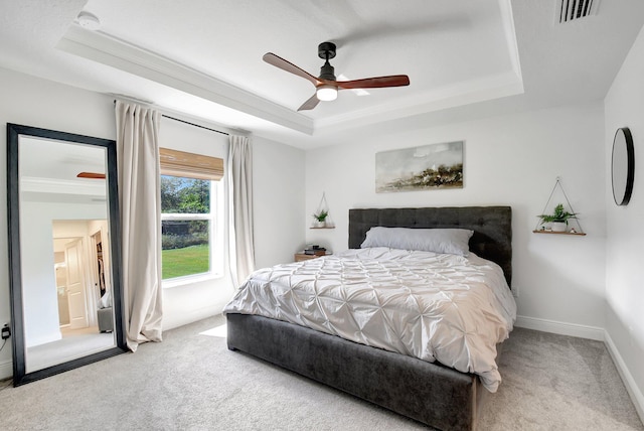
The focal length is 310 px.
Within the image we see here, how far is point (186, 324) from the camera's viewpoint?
3.54 m

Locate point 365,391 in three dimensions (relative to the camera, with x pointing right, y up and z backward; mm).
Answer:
(278, -1113, -1944)

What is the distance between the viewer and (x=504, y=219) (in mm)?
3389

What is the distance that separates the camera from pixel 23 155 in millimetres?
2439

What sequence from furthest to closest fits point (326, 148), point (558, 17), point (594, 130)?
1. point (326, 148)
2. point (594, 130)
3. point (558, 17)

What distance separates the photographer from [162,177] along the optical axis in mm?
3471

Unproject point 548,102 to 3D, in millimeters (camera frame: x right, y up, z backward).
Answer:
(2279, 1137, -3080)

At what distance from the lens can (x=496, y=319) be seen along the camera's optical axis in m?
1.97

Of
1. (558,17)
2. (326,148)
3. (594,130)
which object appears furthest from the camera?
(326,148)

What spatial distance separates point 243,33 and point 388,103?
1.96 meters

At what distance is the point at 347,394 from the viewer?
2113 mm

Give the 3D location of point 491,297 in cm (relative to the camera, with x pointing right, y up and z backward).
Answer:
(125, -61, -227)

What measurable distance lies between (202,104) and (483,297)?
3071mm

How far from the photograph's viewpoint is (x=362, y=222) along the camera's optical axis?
4418 millimetres

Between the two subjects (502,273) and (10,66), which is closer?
(10,66)

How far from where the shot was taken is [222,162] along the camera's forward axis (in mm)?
3943

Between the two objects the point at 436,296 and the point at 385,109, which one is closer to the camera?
the point at 436,296

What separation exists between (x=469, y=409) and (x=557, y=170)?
2764 millimetres

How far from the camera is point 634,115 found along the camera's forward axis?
2.10 meters

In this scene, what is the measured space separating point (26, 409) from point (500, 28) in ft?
13.6

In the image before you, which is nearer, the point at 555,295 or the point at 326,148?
the point at 555,295

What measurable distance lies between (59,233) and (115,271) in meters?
0.54

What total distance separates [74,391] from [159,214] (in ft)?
5.30
